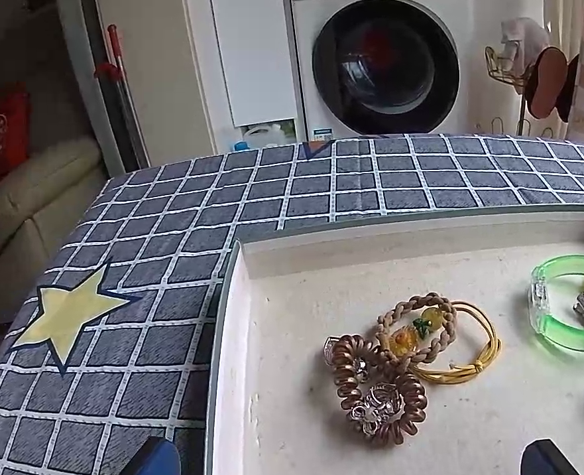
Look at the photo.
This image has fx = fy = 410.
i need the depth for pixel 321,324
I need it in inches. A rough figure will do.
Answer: 9 inches.
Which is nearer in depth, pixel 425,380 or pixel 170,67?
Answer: Pixel 425,380.
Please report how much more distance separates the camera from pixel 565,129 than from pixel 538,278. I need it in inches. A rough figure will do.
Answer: 33 inches.
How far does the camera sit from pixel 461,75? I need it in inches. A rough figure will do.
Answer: 50 inches.
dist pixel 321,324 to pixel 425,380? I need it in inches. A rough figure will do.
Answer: 3 inches.
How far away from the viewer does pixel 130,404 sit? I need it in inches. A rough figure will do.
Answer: 8 inches.
